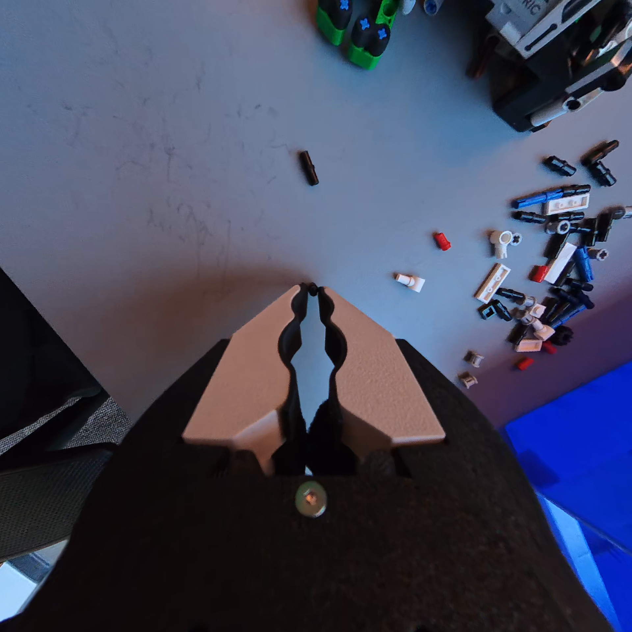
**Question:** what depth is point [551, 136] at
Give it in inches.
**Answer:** 5.7

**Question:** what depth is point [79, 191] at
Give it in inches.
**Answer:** 5.4

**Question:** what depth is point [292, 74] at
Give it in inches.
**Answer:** 5.1

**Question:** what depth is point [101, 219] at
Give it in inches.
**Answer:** 5.5

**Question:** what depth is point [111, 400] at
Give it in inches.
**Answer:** 37.3

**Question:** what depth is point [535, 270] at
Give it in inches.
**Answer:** 6.5

